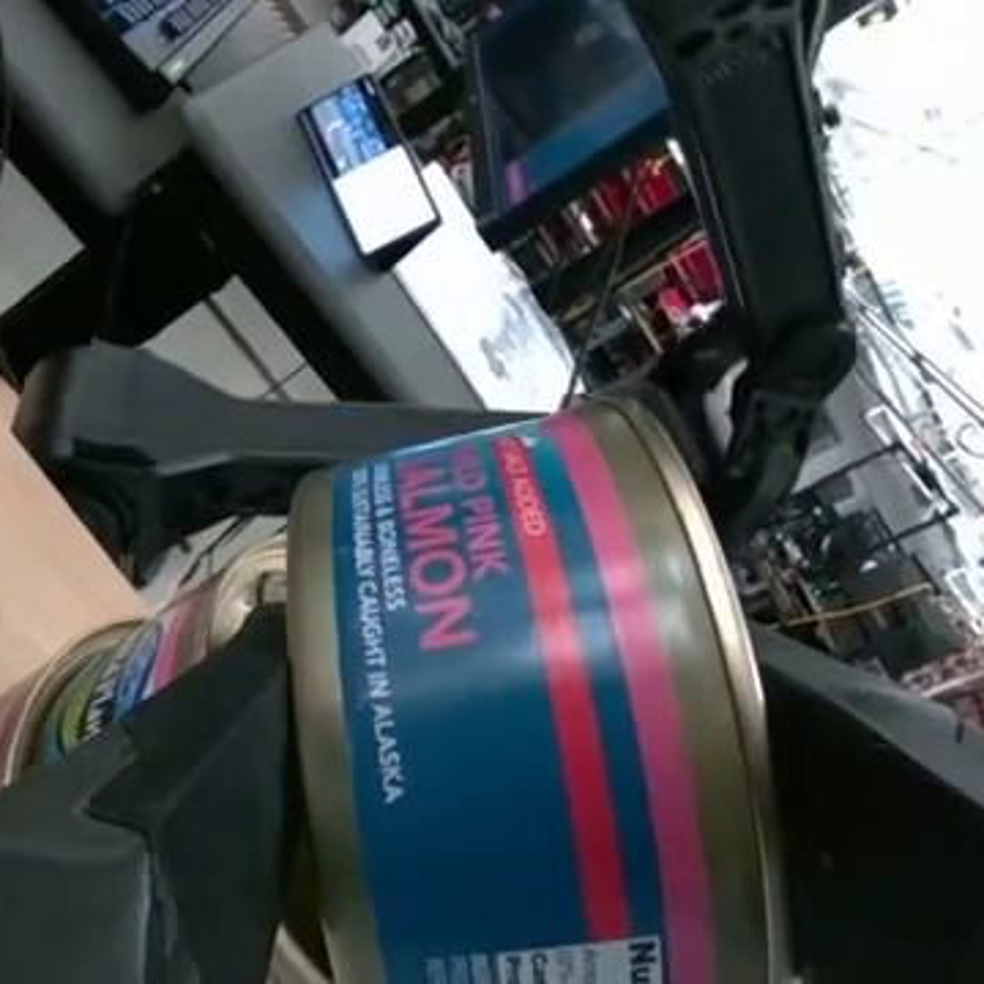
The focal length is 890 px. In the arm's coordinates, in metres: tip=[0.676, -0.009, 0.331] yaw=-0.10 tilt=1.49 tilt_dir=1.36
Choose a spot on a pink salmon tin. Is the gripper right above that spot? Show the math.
Pink salmon tin: pixel (515, 698)
Spot straight below the gripper: (513, 649)
Error right in the picture ≈ -0.005 m
Error up in the picture ≈ -0.014 m
Picture right, in the arm's axes = (cos(yaw), sin(yaw)) = (cos(-0.10), sin(-0.10)) = (0.995, -0.100)
Picture up, in the arm's axes = (-sin(yaw), cos(yaw)) = (0.100, 0.995)
Move = error right * picture right + error up * picture up = -0.005 * (0.995, -0.100) + (-0.014) * (0.100, 0.995) = (-0.006, -0.013) m
Target = tip + move = (0.676, -0.009) + (-0.006, -0.013) = (0.670, -0.022) m
Length of the move = sqrt((-0.006)^2 + (-0.013)^2) = 0.014 m
Lined up (within 0.02 m)? 0.014 < 0.02, so yes
